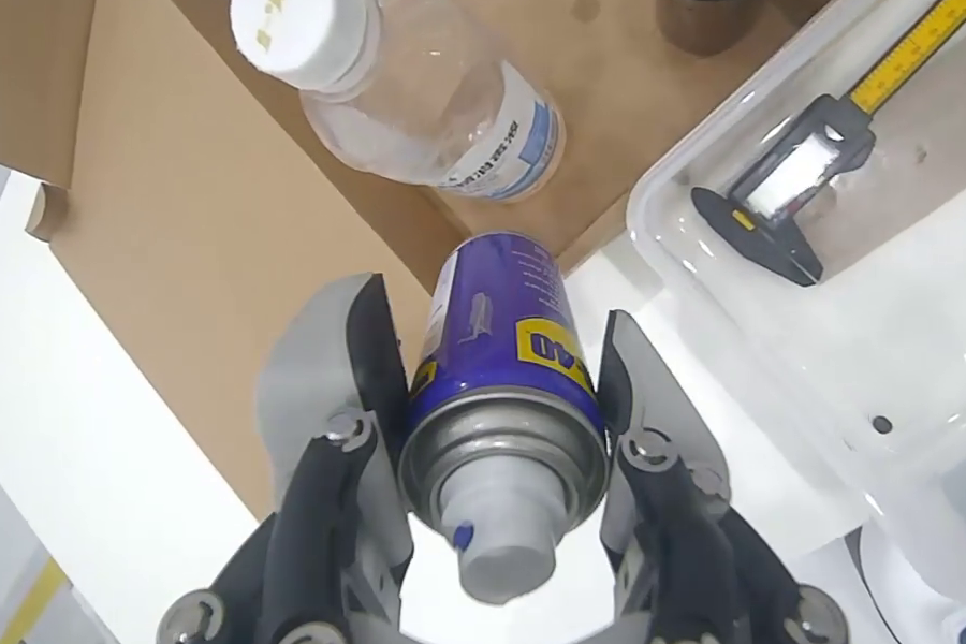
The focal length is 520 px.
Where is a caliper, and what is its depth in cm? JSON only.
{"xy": [908, 61], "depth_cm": 21.5}
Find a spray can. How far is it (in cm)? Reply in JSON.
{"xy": [511, 362], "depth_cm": 10.9}
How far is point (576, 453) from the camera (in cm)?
10.5
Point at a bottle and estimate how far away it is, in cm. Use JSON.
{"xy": [404, 73], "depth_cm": 14.2}
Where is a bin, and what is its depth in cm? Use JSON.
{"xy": [670, 180], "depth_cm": 17.7}
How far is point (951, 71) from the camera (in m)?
0.218
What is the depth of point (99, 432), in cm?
44.4
